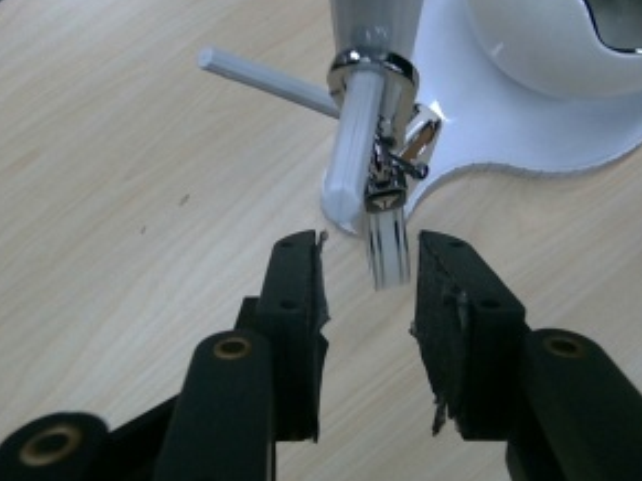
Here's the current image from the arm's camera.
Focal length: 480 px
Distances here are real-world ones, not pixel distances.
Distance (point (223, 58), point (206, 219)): 0.181 m
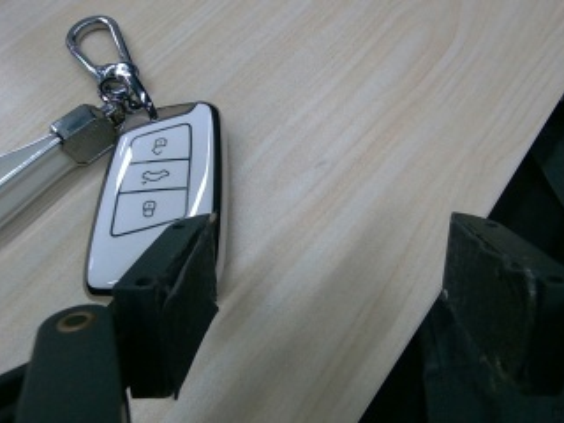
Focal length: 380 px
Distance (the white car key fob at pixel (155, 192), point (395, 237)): 0.079 m
